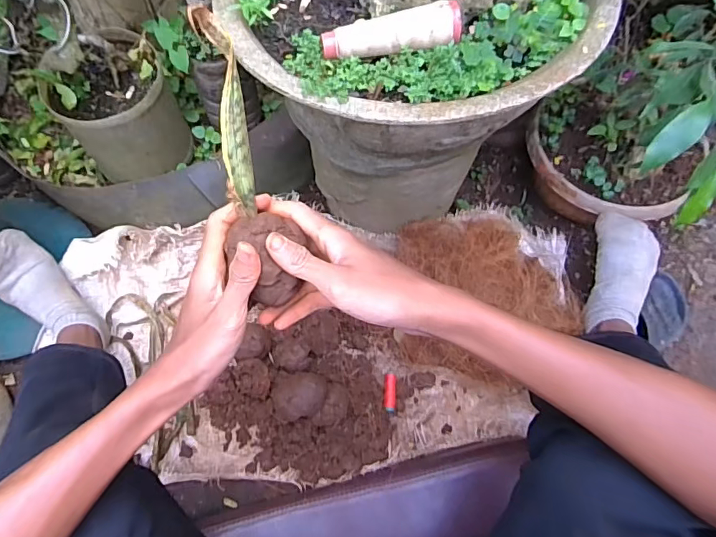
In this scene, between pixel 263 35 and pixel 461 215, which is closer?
pixel 263 35

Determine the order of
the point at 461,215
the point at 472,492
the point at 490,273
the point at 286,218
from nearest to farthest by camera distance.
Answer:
1. the point at 286,218
2. the point at 472,492
3. the point at 490,273
4. the point at 461,215

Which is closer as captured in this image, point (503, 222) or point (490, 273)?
point (490, 273)

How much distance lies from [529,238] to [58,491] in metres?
0.735

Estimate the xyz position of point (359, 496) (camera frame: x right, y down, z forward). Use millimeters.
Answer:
(0, 287, 603)

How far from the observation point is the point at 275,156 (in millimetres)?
773

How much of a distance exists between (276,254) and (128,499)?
0.225 m

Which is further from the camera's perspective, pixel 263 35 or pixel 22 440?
pixel 263 35

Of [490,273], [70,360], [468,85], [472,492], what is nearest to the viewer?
[468,85]

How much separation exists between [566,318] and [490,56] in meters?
0.405

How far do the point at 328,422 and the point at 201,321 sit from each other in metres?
0.391

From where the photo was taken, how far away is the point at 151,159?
25.51 inches

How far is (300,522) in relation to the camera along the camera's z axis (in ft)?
1.928

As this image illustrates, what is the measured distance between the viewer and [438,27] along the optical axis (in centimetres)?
40.5

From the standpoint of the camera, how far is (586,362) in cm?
29.7

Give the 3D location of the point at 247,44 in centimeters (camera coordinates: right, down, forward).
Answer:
(-10.3, -20.7, 42.7)

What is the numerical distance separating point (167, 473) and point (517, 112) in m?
0.640

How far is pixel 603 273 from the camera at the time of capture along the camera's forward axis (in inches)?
27.97

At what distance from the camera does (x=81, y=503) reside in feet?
0.964

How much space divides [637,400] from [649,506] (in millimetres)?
72

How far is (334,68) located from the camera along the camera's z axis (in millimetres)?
414

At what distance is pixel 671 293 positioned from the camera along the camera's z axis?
0.779 metres

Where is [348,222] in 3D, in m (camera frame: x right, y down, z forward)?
(-0.016, -0.071, 0.728)
